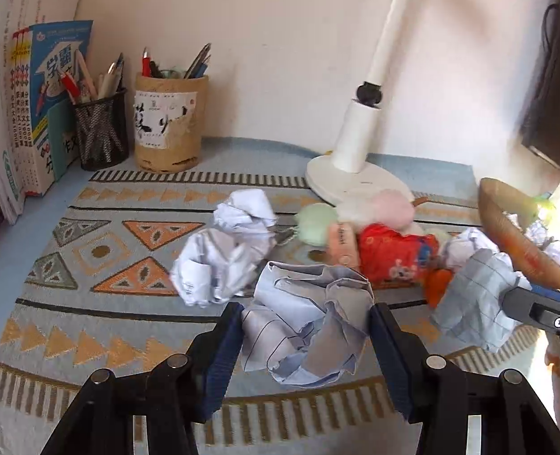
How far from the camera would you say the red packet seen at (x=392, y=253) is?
approximately 22.5 cm
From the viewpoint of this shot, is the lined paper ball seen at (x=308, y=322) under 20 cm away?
yes
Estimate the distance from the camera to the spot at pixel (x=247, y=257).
approximately 18.3 cm
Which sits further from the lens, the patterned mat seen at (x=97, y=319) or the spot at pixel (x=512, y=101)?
the spot at pixel (x=512, y=101)
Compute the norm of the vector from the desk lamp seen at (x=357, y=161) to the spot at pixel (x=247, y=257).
approximately 25.0 cm
